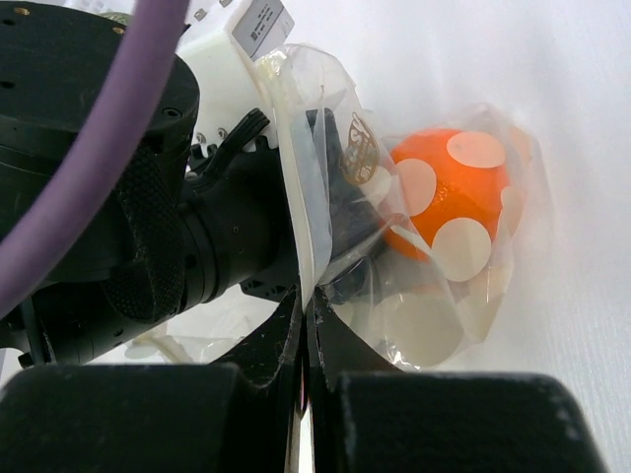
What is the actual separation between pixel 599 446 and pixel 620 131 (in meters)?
0.165

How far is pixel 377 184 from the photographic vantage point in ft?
0.684

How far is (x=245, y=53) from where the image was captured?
6.73 inches

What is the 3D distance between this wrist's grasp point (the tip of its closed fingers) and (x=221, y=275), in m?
0.042

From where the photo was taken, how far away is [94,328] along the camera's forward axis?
13.2 cm

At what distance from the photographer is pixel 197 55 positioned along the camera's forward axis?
169 millimetres

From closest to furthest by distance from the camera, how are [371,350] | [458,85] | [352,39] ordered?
[371,350] → [458,85] → [352,39]

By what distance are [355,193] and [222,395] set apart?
0.171 metres

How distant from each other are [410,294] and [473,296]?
0.037 metres

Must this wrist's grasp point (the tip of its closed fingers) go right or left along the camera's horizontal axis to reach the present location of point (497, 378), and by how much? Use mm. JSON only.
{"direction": "right", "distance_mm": 20}

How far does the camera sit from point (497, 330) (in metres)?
0.222

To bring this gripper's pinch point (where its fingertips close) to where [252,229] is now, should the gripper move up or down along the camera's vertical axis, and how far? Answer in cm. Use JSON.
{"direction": "up", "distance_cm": 2.5}

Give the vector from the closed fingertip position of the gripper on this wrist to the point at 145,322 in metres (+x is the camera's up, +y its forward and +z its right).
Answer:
(-0.011, -0.003, -0.061)

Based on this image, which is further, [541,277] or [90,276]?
[541,277]

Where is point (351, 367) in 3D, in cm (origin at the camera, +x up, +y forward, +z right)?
(-2.6, 7.8, 0.7)

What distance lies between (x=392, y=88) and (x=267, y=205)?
17.9cm

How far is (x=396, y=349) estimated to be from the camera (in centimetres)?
21.9

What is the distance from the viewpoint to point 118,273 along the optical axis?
4.93 inches

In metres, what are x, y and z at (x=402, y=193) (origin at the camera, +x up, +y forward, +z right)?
(0.026, 0.219, 0.049)

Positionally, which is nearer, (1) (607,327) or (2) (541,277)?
(1) (607,327)

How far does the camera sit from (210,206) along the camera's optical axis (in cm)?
16.6

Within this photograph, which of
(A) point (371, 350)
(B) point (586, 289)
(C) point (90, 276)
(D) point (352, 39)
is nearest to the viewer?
(A) point (371, 350)

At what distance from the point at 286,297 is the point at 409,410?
10.2 centimetres

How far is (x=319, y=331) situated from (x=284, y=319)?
0.013 meters

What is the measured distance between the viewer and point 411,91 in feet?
0.968

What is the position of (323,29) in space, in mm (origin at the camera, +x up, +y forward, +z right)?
(202, 367, 8)
